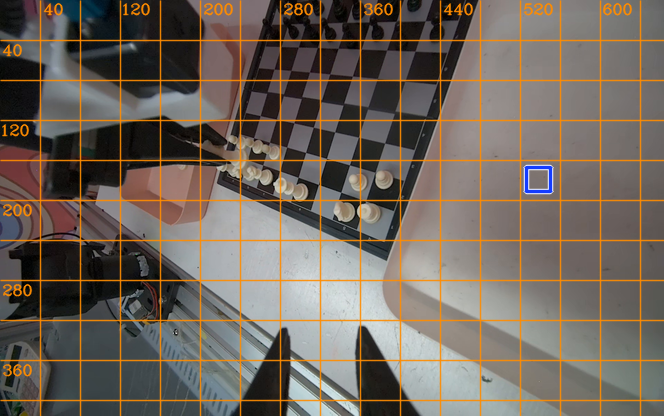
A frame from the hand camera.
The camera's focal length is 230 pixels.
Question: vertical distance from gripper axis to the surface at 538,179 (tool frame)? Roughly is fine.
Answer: Up 0.02 m.

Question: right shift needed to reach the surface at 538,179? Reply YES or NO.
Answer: YES.

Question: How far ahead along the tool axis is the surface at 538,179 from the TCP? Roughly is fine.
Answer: Approx. 0.11 m.

